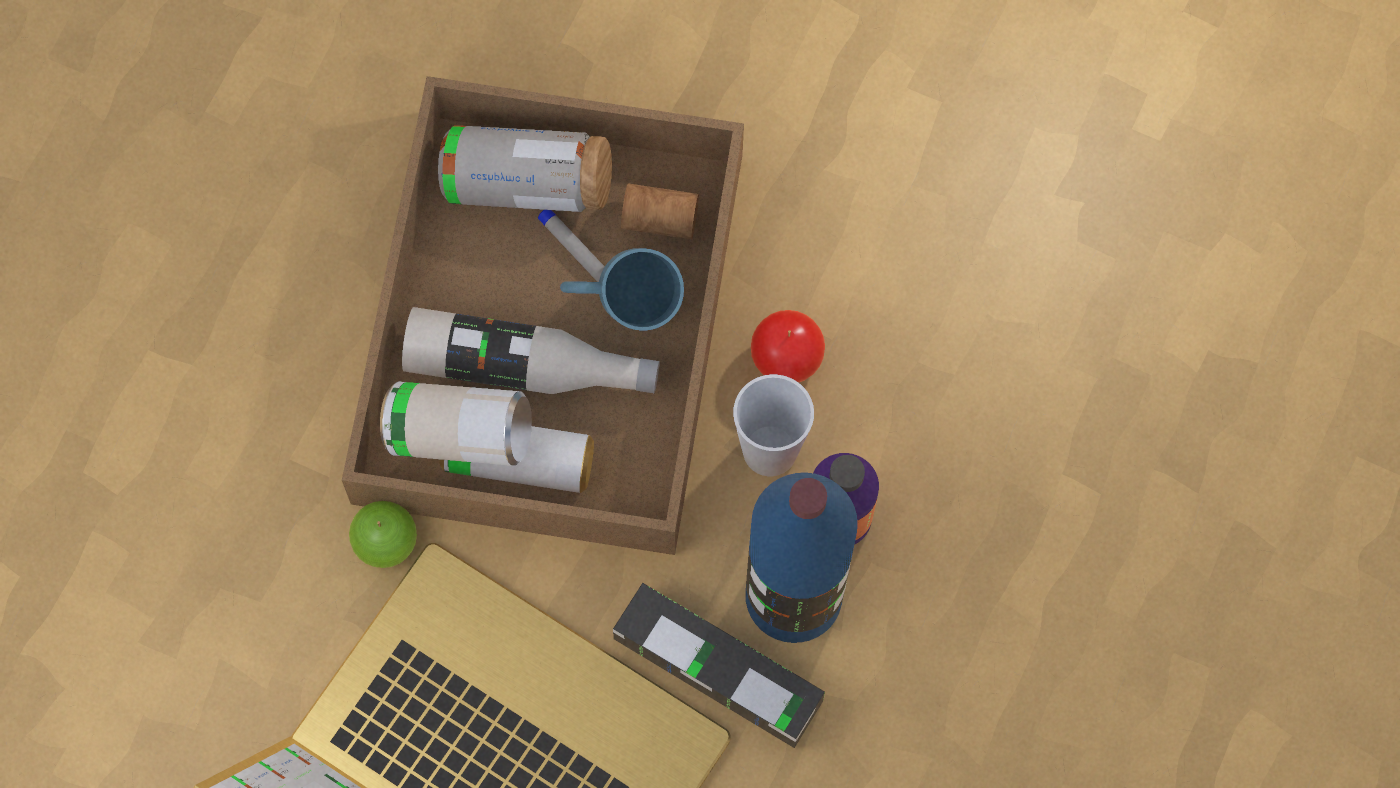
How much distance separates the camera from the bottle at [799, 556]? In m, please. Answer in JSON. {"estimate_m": 2.3}
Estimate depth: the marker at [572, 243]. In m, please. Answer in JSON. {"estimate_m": 2.7}
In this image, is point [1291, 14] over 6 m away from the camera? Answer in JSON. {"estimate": false}
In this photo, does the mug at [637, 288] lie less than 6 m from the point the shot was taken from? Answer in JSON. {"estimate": true}
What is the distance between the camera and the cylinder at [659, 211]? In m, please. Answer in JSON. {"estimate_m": 2.6}
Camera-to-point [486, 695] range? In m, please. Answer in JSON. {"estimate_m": 2.5}
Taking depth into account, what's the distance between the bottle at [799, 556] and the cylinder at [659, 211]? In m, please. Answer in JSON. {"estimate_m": 0.5}
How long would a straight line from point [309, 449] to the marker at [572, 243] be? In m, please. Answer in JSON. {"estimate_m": 0.3}
